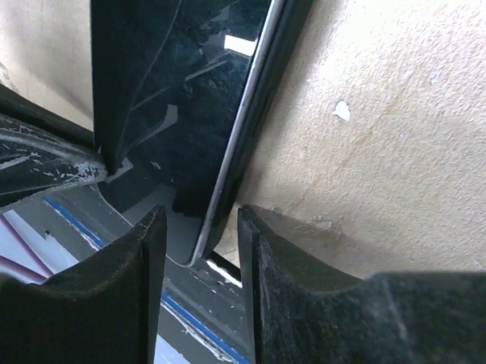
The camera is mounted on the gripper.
The straight-line distance between the gripper tips and the phone is 7.2 centimeters.
